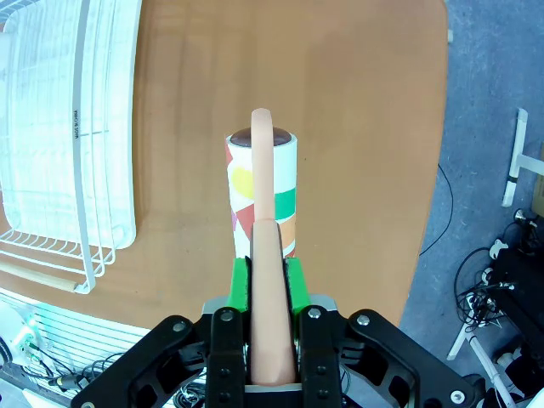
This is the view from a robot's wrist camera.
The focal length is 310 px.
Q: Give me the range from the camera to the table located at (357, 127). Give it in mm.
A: That's 387 mm.
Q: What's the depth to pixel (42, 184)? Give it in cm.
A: Its depth is about 42.0 cm.
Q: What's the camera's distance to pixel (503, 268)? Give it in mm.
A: Maybe 1142 mm.
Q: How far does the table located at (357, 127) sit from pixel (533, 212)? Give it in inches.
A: The distance is about 54.7 in.
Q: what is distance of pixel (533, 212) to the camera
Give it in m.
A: It's 1.125 m away.
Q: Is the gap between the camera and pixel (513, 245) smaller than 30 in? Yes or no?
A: No.
